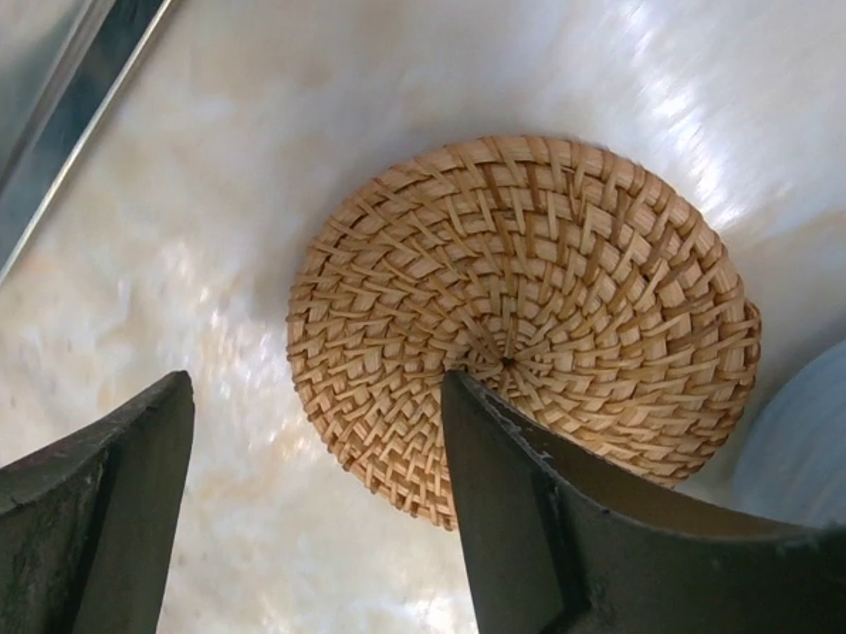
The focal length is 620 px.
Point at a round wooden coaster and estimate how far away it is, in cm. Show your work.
Location: (515, 264)
Edge pixels: (293, 368), (738, 279)
Apparent size = √((738 - 293)² + (368 - 279)²) = 454 px
True size ≈ 10.2 cm
Distance from the camera = focal length · true size / apparent size = 620 · 10.2 / 454 = 13.9 cm
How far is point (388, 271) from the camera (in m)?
0.141
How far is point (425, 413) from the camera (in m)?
0.154
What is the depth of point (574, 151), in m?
0.125
